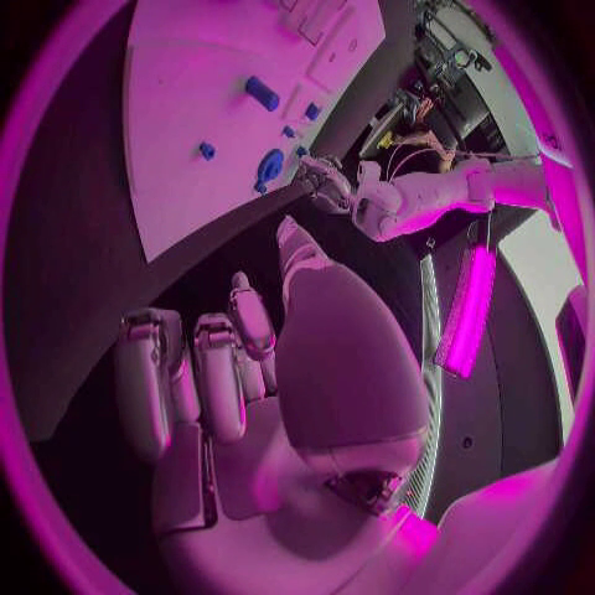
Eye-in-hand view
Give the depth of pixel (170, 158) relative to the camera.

Somewhere near 11.3 cm.

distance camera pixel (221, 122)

The depth is 12.8 cm.

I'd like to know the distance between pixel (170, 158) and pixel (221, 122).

About 6.0 cm, straight-line.

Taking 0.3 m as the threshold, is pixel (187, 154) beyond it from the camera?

no

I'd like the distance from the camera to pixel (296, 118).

21.6 cm, roughly.

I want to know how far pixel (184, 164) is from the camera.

The camera is 13.3 cm from pixel (184, 164).

